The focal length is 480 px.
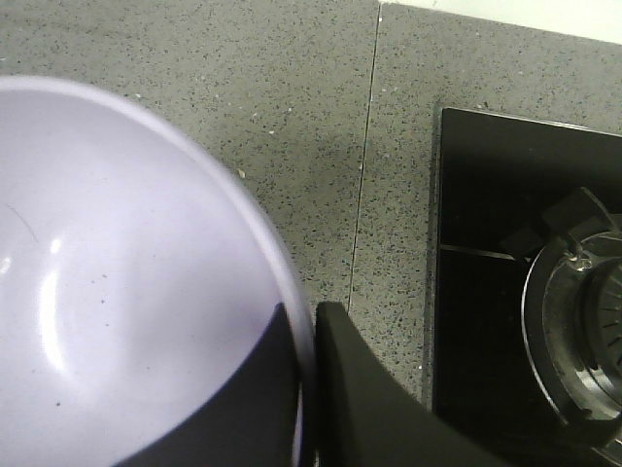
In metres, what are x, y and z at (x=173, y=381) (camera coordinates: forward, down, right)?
(0.141, 0.048, -0.040)

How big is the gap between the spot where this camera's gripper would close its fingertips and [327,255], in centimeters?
23.0

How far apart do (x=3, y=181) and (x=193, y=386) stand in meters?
0.08

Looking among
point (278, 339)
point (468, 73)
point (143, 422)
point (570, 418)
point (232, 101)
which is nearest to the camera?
point (278, 339)

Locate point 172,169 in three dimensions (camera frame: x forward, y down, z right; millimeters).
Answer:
(132, -13, -38)

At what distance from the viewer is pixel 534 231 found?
368mm

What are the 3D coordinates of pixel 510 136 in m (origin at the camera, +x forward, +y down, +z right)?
(0.399, -0.067, 0.166)

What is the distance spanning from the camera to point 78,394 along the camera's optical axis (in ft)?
0.47

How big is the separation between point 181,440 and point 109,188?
0.10m

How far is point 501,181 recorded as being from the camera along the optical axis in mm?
383

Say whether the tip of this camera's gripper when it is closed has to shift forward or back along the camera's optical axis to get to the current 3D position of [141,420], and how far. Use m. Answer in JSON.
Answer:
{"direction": "forward", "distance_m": 0.018}

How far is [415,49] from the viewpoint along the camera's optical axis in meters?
0.43

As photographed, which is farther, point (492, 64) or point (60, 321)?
point (492, 64)

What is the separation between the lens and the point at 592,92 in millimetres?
433

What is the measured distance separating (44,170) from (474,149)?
0.33m

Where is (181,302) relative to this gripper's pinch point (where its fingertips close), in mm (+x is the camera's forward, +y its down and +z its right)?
(22, -5, -39)

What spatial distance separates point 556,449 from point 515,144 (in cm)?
22.7

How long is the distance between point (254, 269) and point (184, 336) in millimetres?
31

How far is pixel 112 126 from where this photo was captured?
12.6 cm

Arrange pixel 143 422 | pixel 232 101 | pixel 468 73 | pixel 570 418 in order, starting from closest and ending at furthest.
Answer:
pixel 143 422
pixel 570 418
pixel 232 101
pixel 468 73

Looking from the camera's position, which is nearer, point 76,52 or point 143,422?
point 143,422

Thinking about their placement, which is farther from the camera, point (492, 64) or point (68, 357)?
point (492, 64)

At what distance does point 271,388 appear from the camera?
0.255 feet

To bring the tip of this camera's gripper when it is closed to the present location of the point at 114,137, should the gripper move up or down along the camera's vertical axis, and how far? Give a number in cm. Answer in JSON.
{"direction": "up", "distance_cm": 5.1}

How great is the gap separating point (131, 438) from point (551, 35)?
0.49 m

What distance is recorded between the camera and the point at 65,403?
142 millimetres

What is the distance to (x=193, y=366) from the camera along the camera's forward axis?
14.0 cm
